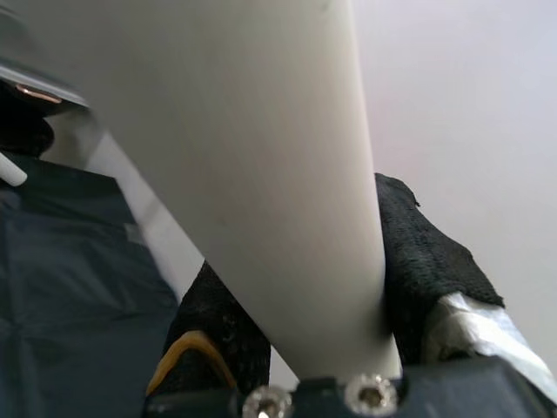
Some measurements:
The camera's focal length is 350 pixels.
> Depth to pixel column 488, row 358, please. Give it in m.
0.062 m or so.
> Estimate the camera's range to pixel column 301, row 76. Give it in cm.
Depth: 5.8 cm.
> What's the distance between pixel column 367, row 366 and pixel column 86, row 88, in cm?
Roughly 7.7 cm in a straight line.
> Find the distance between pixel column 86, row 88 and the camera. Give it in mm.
Its depth is about 58 mm.
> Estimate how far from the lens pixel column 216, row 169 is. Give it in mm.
It's roughly 63 mm from the lens.
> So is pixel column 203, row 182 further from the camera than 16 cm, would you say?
No.
